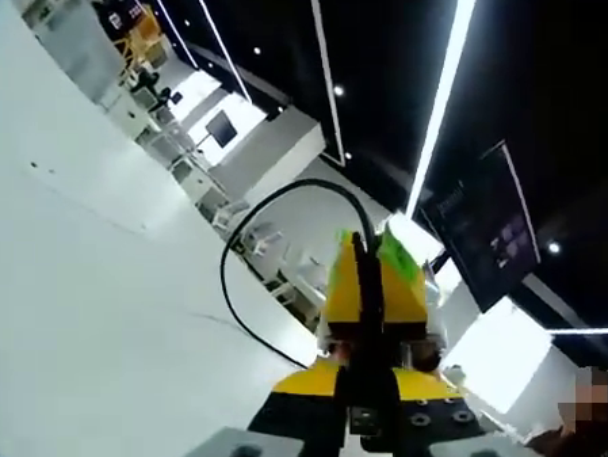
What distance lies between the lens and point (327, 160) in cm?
585.4

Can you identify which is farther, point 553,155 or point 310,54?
point 310,54

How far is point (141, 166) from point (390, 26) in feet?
8.552

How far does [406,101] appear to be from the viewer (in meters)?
2.881

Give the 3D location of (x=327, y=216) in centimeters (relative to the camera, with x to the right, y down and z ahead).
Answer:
(44.2, -23.4, 547.7)

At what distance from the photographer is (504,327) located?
3748 millimetres

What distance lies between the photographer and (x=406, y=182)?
167.98 inches

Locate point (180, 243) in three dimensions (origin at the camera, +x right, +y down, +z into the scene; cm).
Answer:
(-24.9, 2.9, 53.5)

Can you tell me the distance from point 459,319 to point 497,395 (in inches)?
62.63

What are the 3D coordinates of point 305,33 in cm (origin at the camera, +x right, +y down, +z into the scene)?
(-10.9, -255.9, 314.3)

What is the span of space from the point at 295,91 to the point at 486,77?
11.279 feet

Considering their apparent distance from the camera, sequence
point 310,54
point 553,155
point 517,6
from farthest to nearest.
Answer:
1. point 310,54
2. point 553,155
3. point 517,6

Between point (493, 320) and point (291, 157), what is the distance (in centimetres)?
438.3

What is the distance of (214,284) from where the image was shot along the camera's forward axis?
1.700 ft

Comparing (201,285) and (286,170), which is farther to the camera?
(286,170)

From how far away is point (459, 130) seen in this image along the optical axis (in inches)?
100.76

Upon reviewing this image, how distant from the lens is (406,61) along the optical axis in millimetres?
2396

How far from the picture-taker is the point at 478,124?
2.274m

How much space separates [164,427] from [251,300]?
48.2 cm

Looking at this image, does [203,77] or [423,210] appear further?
[203,77]

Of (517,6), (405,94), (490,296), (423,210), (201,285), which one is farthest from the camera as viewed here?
(405,94)

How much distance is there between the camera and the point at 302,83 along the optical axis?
423.0cm

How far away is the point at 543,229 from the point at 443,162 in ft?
5.017
